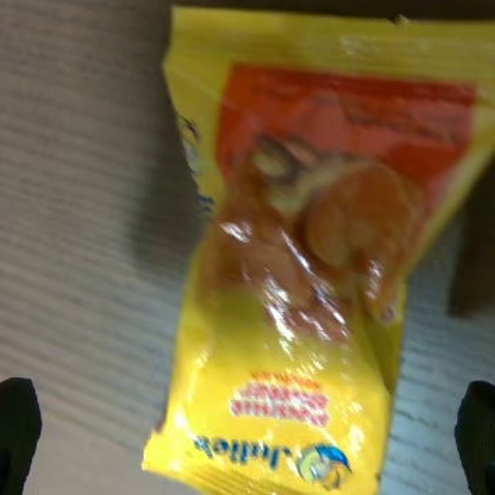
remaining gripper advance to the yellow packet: 1.3 centimetres.
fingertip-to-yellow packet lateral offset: Right: 1.9 centimetres.
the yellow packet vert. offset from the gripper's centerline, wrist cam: Up: 5.7 centimetres.
